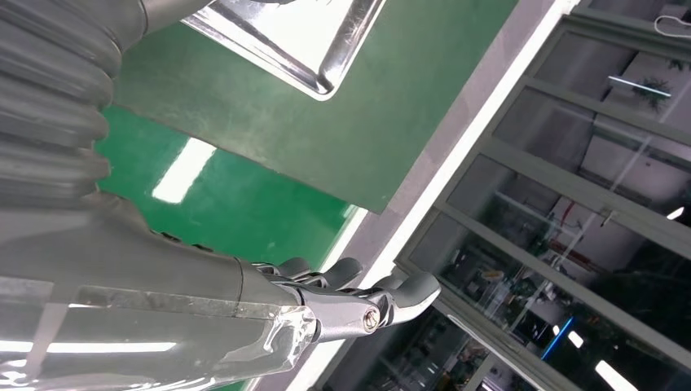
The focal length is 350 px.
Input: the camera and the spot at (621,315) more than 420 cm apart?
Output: No.
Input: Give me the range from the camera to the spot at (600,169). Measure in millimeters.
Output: Looks like 2172 mm.
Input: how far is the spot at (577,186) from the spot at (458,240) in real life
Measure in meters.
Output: approx 0.801 m
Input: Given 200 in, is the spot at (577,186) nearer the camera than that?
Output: Yes.
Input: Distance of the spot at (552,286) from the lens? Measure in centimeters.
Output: The depth is 213.3 cm.
